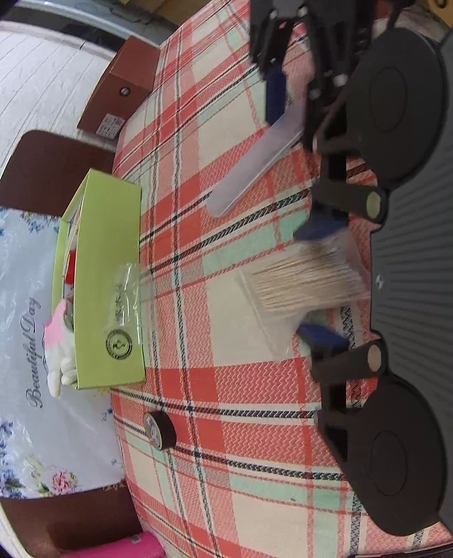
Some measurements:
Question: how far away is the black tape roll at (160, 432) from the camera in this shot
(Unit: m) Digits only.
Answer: 0.230

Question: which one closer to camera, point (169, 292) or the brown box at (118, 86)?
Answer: point (169, 292)

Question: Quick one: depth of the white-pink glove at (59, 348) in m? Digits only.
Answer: 0.290

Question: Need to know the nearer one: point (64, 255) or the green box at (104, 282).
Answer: green box at (104, 282)

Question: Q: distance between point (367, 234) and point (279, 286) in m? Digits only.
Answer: 0.066

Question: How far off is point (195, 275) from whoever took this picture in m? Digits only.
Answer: 0.246

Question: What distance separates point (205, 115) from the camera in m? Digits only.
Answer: 0.286

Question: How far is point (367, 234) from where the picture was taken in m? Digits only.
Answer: 0.140

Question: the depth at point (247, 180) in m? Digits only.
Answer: 0.214

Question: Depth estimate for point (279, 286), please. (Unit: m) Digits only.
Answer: 0.170

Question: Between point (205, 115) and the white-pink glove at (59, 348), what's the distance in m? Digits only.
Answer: 0.371

